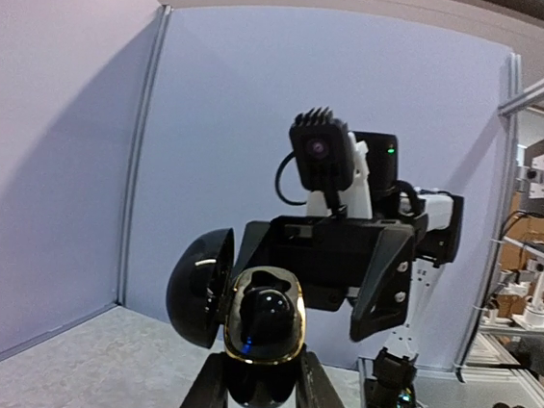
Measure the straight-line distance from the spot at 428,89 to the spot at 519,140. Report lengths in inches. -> 11.7
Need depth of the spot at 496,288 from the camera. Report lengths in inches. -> 27.9
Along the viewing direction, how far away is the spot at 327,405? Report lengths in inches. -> 2.6
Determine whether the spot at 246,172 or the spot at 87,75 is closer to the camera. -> spot at 87,75
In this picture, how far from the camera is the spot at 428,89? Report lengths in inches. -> 29.2
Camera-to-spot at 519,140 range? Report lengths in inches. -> 27.8
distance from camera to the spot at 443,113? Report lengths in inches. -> 29.1
